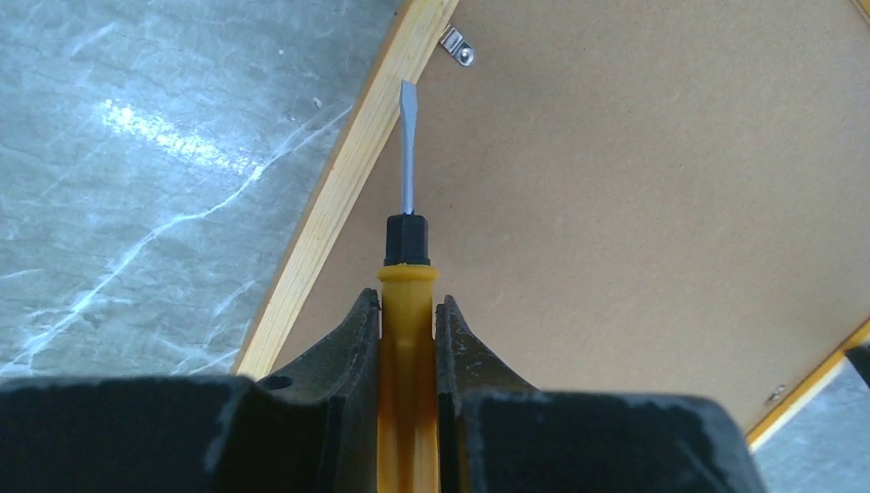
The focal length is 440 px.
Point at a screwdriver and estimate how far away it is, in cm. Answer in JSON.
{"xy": [406, 274], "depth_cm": 12.6}
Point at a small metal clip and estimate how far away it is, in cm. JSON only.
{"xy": [455, 43], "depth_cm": 17.7}
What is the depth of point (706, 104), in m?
0.215
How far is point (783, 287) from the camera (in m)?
0.299
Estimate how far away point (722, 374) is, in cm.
33.2
